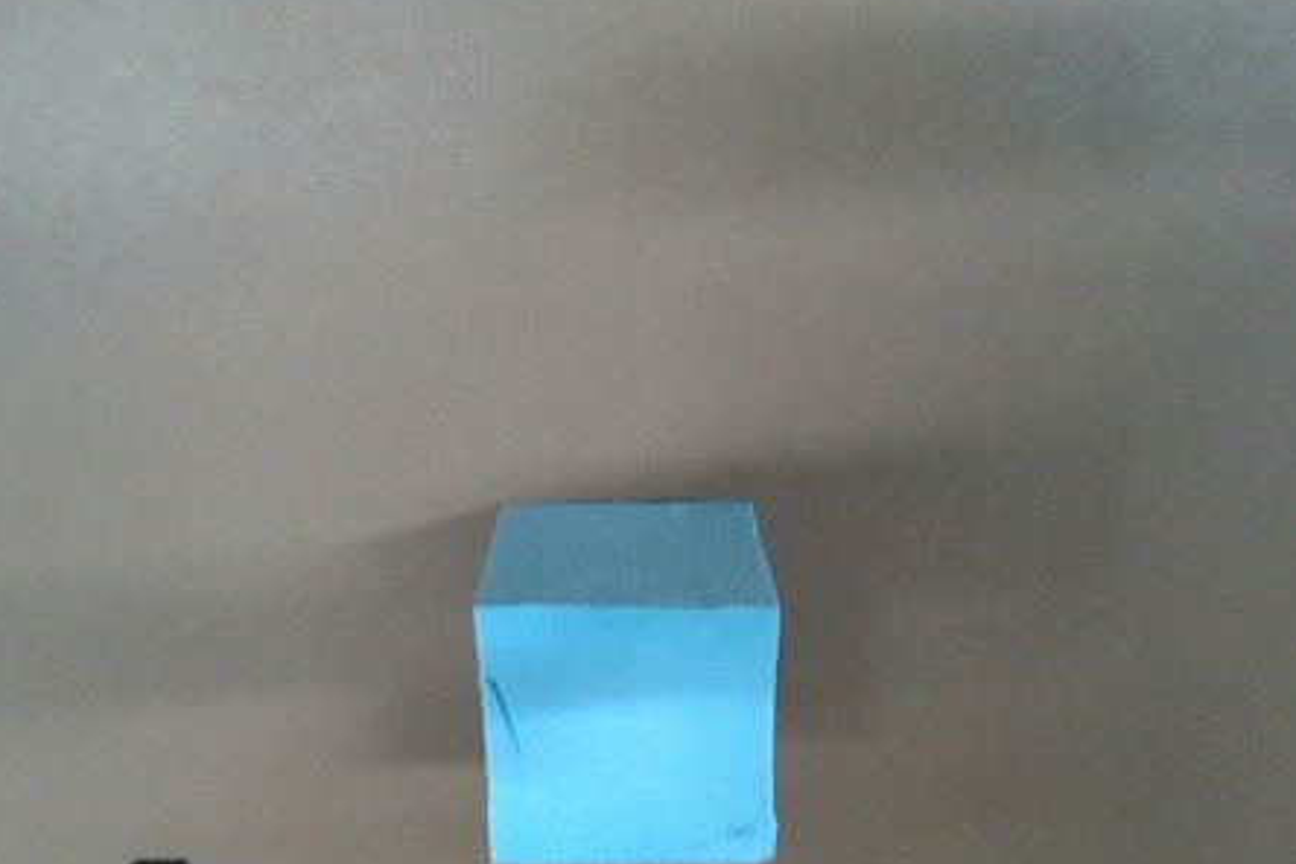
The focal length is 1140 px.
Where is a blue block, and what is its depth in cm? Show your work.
Pixel: (626, 614)
Edge pixels: (483, 685), (774, 685)
Size in the image = 774 − 483 = 291 px
Real size ≈ 5.5 cm
Depth = focal length × real size ÷ size in the image = 1140 × 5.5 ÷ 291 = 21.5 cm
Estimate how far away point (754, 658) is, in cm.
21.2
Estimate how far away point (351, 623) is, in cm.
27.5
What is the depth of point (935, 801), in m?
0.29
